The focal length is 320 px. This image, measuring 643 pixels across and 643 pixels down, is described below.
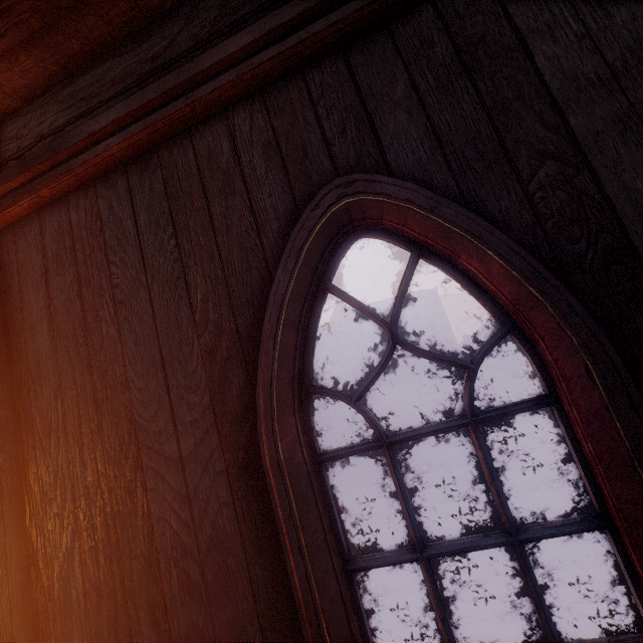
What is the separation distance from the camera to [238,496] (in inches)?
50.2

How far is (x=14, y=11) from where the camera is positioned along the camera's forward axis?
54.5 inches

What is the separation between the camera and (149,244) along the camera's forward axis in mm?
1554

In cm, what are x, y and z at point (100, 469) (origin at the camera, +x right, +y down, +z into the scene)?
(-100, 67, 146)

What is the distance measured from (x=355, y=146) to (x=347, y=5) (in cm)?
57

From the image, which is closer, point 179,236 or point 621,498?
point 621,498

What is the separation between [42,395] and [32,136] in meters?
1.40

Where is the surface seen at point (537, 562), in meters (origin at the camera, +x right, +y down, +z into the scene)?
(3.19, 3.57, 4.77)

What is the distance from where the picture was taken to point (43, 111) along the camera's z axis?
176 centimetres

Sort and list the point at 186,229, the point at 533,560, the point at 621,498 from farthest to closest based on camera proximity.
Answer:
the point at 533,560, the point at 186,229, the point at 621,498

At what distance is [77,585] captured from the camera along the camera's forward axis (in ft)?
4.65

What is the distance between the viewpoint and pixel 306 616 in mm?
1073

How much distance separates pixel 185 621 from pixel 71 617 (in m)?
0.58

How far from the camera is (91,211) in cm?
168

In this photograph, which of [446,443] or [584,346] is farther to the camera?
[446,443]

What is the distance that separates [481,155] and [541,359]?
30.2 inches

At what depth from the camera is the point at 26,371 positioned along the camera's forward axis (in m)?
1.66

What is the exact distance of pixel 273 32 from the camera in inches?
55.8

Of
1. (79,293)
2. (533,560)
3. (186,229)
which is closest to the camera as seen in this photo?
(186,229)

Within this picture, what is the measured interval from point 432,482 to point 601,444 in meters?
9.07

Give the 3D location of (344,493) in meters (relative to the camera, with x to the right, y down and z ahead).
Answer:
(0.72, 5.47, 10.21)

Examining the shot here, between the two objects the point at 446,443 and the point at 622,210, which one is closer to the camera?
the point at 622,210

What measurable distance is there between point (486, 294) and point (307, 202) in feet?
2.60
